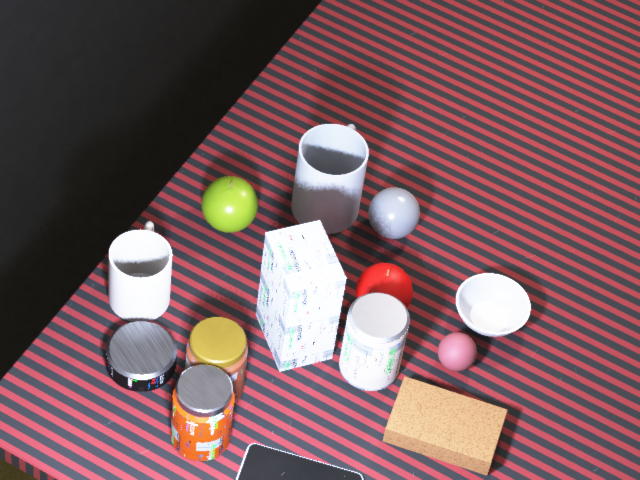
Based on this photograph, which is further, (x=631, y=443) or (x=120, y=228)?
(x=120, y=228)

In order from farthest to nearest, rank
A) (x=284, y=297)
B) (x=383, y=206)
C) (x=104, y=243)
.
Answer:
1. (x=104, y=243)
2. (x=383, y=206)
3. (x=284, y=297)

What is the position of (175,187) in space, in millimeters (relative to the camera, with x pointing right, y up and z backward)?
(-189, 69, -2404)

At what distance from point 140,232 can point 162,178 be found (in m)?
0.825

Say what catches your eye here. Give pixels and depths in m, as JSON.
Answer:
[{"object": "ball", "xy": [394, 213], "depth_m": 2.336}, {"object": "box", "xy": [445, 425], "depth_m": 2.178}]

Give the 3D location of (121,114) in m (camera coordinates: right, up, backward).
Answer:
(-0.300, 0.190, -2.770)

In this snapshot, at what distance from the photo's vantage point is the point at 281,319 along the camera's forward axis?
2.176 m

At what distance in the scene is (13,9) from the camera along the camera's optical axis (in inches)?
90.17

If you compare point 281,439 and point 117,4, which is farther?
point 117,4

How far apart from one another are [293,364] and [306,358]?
0.017 metres

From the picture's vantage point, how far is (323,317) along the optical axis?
2.178 m

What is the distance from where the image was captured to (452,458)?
217.1cm

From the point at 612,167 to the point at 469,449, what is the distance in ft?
1.749

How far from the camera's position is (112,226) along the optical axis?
2.952 meters

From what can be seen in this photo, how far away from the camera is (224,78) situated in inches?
122.55

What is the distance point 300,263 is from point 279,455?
228 millimetres

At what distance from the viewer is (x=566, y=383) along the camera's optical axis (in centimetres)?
227.0

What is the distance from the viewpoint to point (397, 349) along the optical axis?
2176mm
